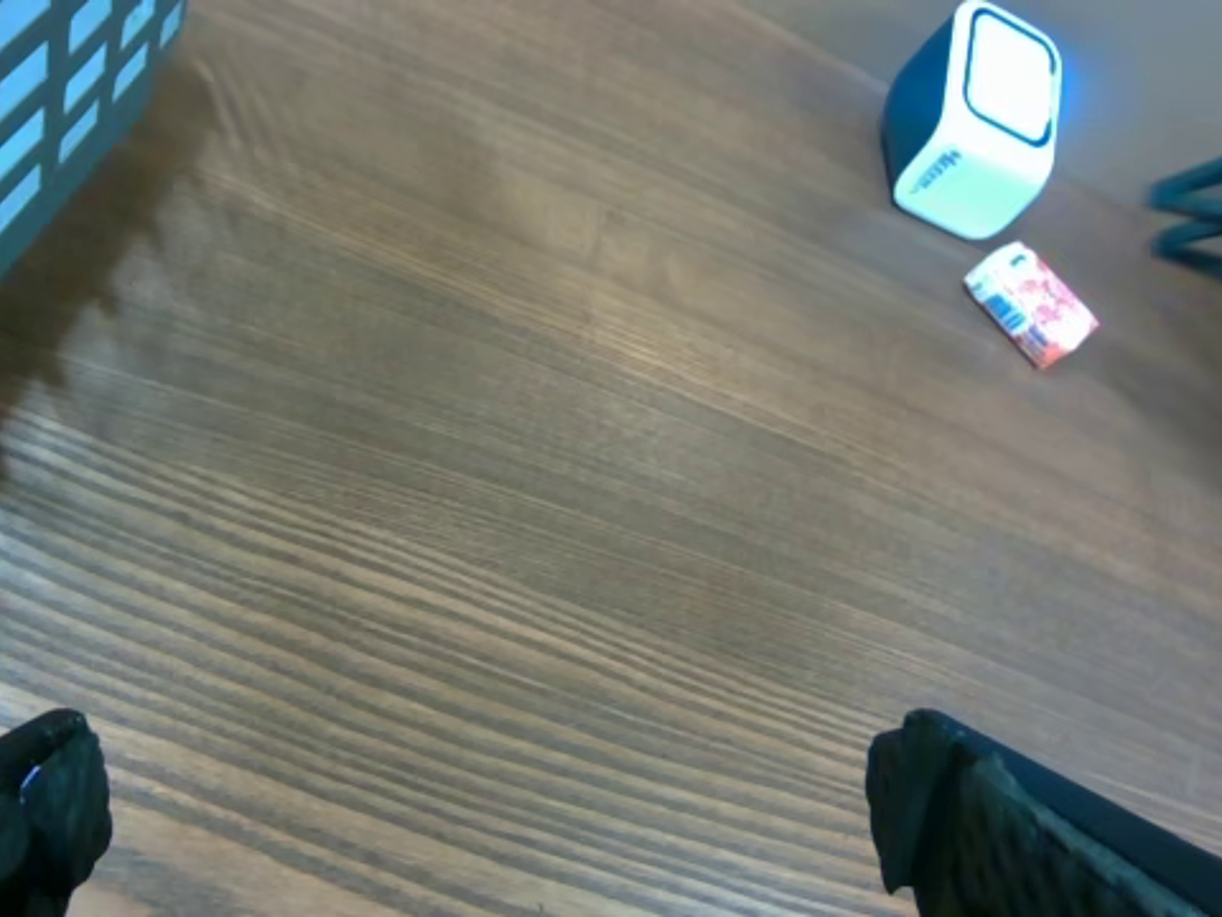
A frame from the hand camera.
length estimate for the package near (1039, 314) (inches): 3.0
